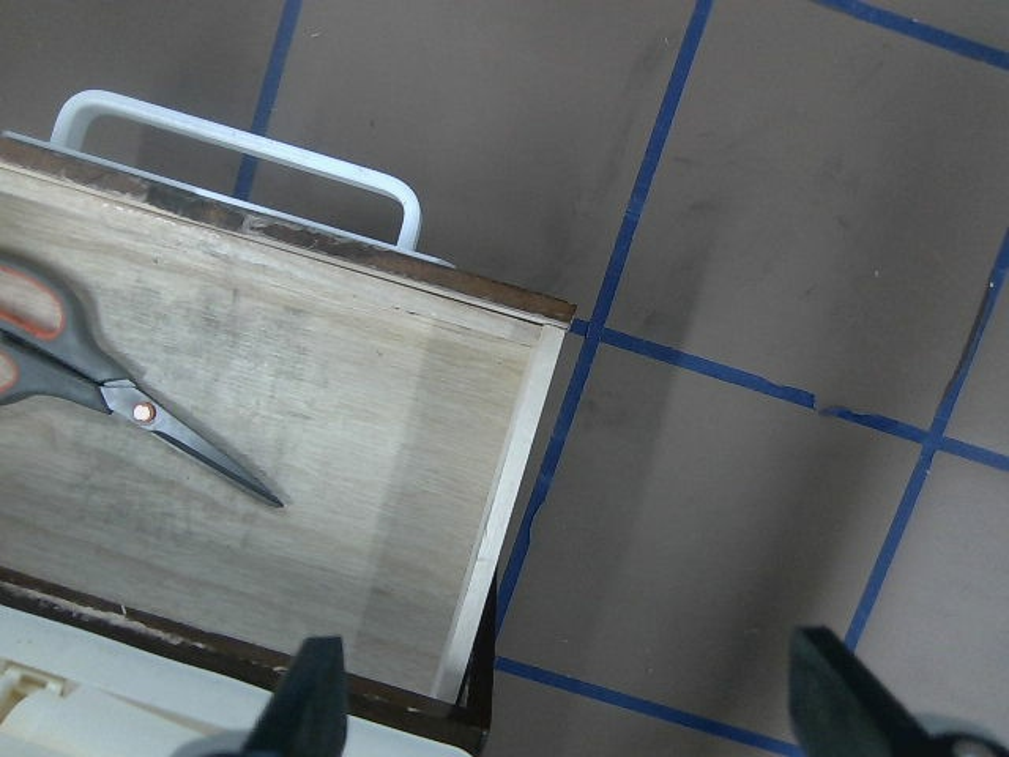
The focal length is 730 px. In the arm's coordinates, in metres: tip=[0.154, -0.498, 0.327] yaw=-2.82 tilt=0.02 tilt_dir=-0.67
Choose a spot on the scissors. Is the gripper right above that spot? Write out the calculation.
Scissors: pixel (51, 354)
Where the gripper would land: (534, 430)
Offset right in the picture ≈ -0.239 m
Offset up in the picture ≈ 0.058 m
Picture right, in the arm's axes = (cos(yaw), sin(yaw)) = (cos(-2.82), sin(-2.82)) = (-0.949, -0.316)
Picture up, in the arm's axes = (-sin(yaw), cos(yaw)) = (0.316, -0.949)
Move = offset right × picture right + offset up × picture up = -0.239 × (-0.949, -0.316) + 0.058 × (0.316, -0.949) = (0.245, 0.020) m
New position = tip + move = (0.154, -0.498) + (0.245, 0.020) = (0.399, -0.478) m
Distance to move = √(0.245² + 0.020²) = 0.246 m
Lined up (within 0.02 m)? 0.246 ≥ 0.02, so no
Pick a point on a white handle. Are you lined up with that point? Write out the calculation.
White handle: pixel (92, 103)
Where the gripper would land: (534, 430)
Offset right in the picture ≈ -0.199 m
Offset up in the picture ≈ 0.172 m
Picture right, in the arm's axes = (cos(yaw), sin(yaw)) = (cos(-2.82), sin(-2.82)) = (-0.949, -0.316)
Picture up, in the arm's axes = (-sin(yaw), cos(yaw)) = (0.316, -0.949)
Move = offset right × picture right + offset up × picture up = -0.199 × (-0.949, -0.316) + 0.172 × (0.316, -0.949) = (0.243, -0.100) m
New position = tip + move = (0.154, -0.498) + (0.243, -0.100) = (0.397, -0.598) m
Distance to move = √(0.243² + (-0.100)²) = 0.263 m
Lined up (within 0.02 m)? 0.263 ≥ 0.02, so no
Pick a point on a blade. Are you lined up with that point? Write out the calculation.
Blade: pixel (123, 398)
Where the gripper would land: (534, 430)
Offset right in the picture ≈ -0.206 m
Offset up in the picture ≈ 0.036 m
Picture right, in the arm's axes = (cos(yaw), sin(yaw)) = (cos(-2.82), sin(-2.82)) = (-0.949, -0.316)
Picture up, in the arm's axes = (-sin(yaw), cos(yaw)) = (0.316, -0.949)
Move = offset right × picture right + offset up × picture up = -0.206 × (-0.949, -0.316) + 0.036 × (0.316, -0.949) = (0.207, 0.031) m
New position = tip + move = (0.154, -0.498) + (0.207, 0.031) = (0.361, -0.467) m
Distance to move = √(0.207² + 0.031²) = 0.209 m
Lined up (within 0.02 m)? 0.209 ≥ 0.02, so no
